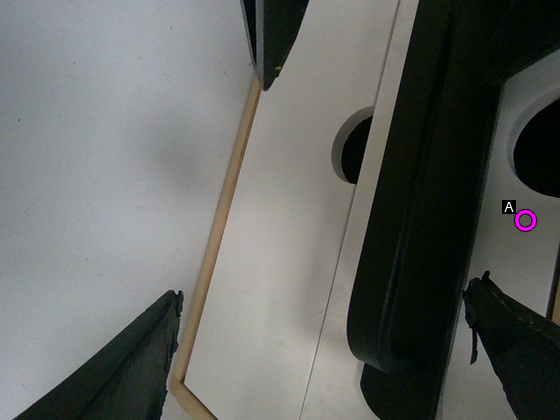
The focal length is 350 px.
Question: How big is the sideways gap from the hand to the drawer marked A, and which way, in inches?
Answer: Right: 2.7 in

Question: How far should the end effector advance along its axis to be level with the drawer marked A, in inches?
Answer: 0.7 in

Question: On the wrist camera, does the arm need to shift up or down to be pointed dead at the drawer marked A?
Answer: Up

